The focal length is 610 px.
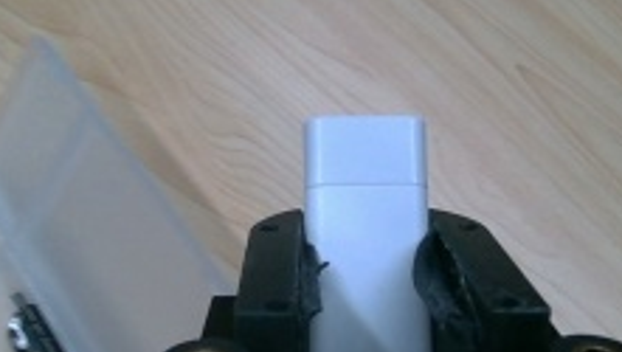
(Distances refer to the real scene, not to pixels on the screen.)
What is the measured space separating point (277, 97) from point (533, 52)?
0.436ft

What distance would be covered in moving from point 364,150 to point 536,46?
0.253 metres

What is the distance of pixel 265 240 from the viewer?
0.301 feet

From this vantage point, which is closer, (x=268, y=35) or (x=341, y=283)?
(x=341, y=283)

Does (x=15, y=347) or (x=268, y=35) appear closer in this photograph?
(x=15, y=347)

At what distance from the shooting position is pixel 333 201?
0.310 ft

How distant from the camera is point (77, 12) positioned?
0.321 m

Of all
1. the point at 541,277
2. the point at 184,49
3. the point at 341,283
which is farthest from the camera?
the point at 184,49

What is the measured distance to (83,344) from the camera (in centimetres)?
23.9

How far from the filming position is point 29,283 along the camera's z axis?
25.0 cm

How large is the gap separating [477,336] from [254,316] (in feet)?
0.090

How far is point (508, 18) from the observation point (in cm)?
32.6

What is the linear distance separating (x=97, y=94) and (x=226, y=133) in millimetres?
67

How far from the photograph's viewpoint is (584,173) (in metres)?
0.283

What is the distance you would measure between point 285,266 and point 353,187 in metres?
0.019

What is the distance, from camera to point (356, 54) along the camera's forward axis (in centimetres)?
31.2

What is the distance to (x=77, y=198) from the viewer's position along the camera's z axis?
26.7 centimetres

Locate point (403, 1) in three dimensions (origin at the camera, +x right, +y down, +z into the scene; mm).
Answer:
(49, -92, 330)

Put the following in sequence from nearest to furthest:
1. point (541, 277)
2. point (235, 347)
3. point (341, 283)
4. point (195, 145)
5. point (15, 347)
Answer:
1. point (235, 347)
2. point (341, 283)
3. point (15, 347)
4. point (541, 277)
5. point (195, 145)

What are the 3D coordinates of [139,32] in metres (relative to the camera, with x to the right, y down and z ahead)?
(-0.087, -0.072, 0.316)

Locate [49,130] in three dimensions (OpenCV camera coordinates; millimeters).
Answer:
(-118, -20, 277)

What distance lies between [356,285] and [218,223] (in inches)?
7.12

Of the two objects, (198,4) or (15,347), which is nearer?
(15,347)
